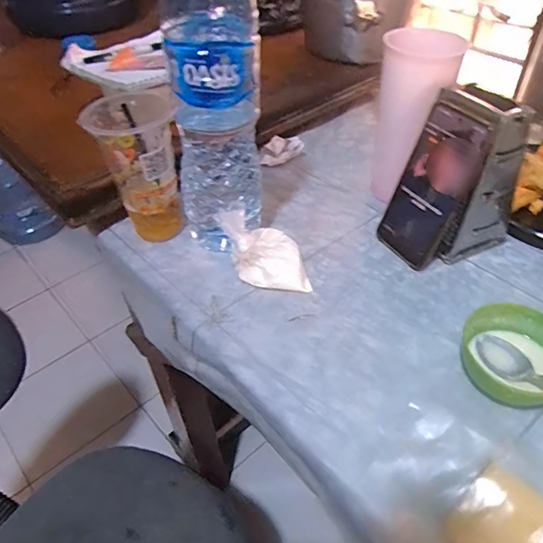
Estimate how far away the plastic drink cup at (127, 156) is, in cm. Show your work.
Edge pixels: (103, 96), (178, 235)
Real size across the view ≈ 18.1 cm
Apparent size = sqrt((178 - 103)^2 + (235 - 96)^2) = 158 px
Focal length ≈ 470 px
Depth = focal length * real size / apparent size = 470 * 18.1 / 158 = 53.8 cm
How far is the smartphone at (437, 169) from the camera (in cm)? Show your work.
Edge pixels: (477, 98), (403, 260)
Real size across the view ≈ 19.0 cm
Apparent size = sqrt((477 - 403)^2 + (260 - 98)^2) = 178 px
Depth = focal length * real size / apparent size = 470 * 19.0 / 178 = 50.2 cm
